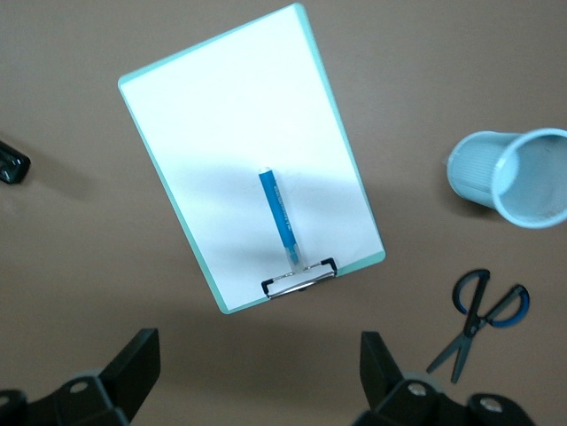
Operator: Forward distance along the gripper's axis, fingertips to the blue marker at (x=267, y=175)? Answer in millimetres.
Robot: 239 mm
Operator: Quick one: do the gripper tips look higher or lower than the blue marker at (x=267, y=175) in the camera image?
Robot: lower
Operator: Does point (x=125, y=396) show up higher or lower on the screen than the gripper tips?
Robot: lower
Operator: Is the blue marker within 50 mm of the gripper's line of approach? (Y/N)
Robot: N
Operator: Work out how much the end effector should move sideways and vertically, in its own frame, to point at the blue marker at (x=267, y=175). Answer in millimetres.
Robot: 8 mm to the left, then 77 mm up
